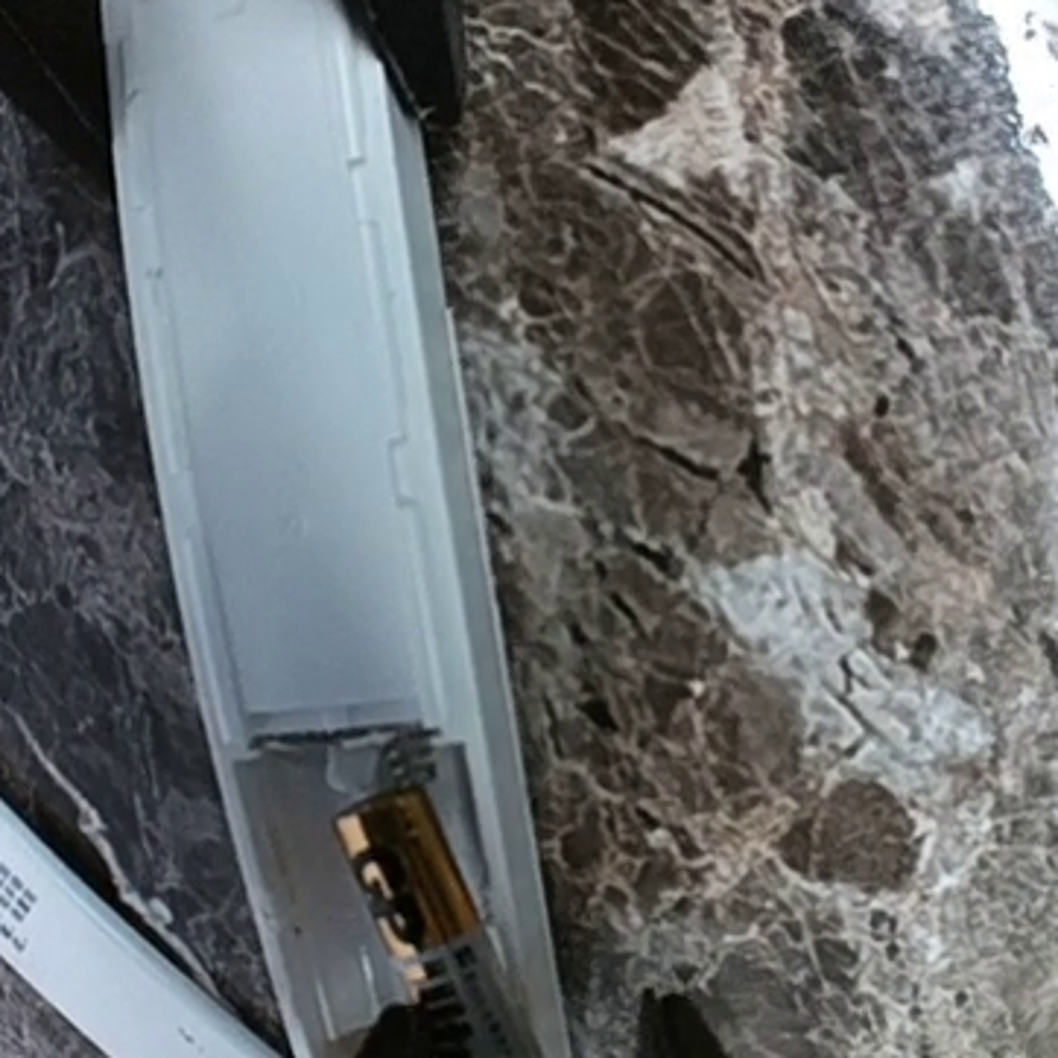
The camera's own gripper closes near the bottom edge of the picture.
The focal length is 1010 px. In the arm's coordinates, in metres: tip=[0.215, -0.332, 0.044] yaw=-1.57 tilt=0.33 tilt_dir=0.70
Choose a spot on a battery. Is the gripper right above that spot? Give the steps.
Battery: pixel (422, 907)
Where the gripper would land: (543, 1041)
Offset right in the image ≈ -0.012 m
Offset up in the image ≈ 0.016 m
Image right, in the arm's axes = (cos(yaw), sin(yaw)) = (cos(-1.57), sin(-1.57)) = (0.001, -1.000)
Image up, in the arm's axes = (-sin(yaw), cos(yaw)) = (1.000, 0.001)
Move = offset right · image right + offset up · image up = -0.012 · (0.001, -1.000) + 0.016 · (1.000, 0.001) = (0.016, 0.012) m
New position = tip + move = (0.215, -0.332) + (0.016, 0.012) = (0.231, -0.320) m
Length of the move = √(0.016² + 0.012²) = 0.02000 m
Lined up (within 0.02 m)? 0.02000 ≥ 0.02, so no
